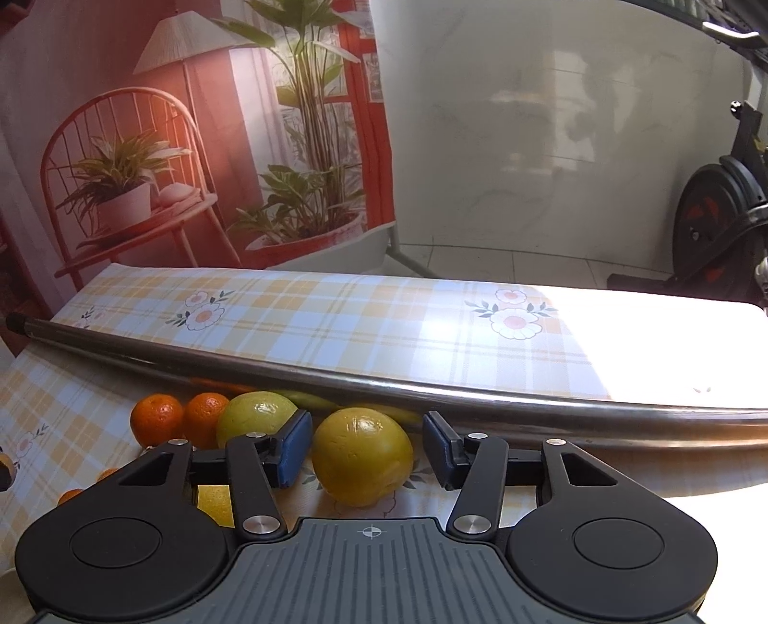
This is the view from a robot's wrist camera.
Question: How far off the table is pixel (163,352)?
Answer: 2.6 cm

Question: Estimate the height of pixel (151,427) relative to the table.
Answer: 2.4 cm

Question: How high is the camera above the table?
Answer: 16.6 cm

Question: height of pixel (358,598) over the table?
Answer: 11.3 cm

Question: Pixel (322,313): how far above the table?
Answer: 0.0 cm

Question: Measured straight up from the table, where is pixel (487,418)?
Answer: 2.2 cm

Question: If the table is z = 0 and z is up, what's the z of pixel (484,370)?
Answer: 0.0 cm

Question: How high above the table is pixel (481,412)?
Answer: 2.4 cm

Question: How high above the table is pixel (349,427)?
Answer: 4.2 cm

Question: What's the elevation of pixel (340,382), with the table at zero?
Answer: 2.8 cm

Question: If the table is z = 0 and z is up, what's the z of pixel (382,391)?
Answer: 2.7 cm

